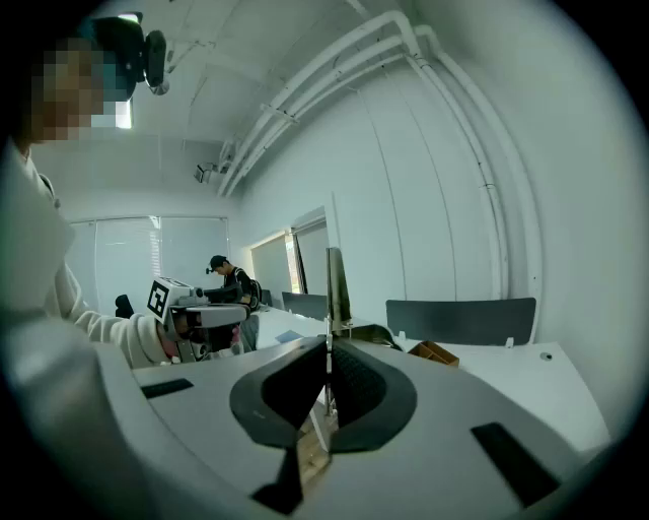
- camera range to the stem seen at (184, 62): no stem visible
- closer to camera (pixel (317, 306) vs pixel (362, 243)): pixel (362, 243)
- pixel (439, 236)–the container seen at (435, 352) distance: 0.61 meters
